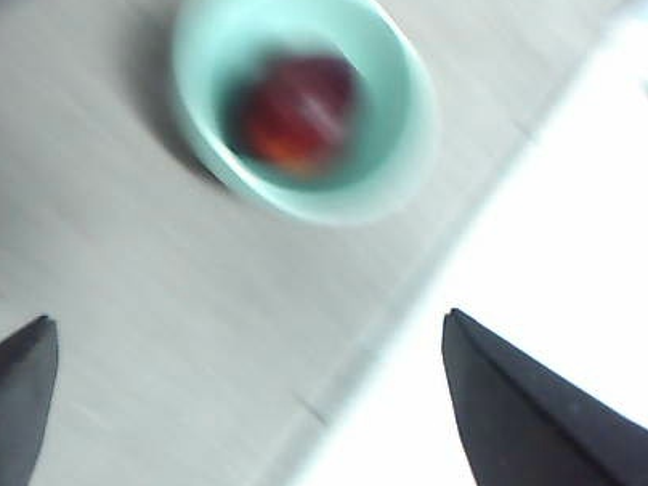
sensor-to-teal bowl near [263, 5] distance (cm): 38.1
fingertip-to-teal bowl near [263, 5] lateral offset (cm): 0.5 to the right
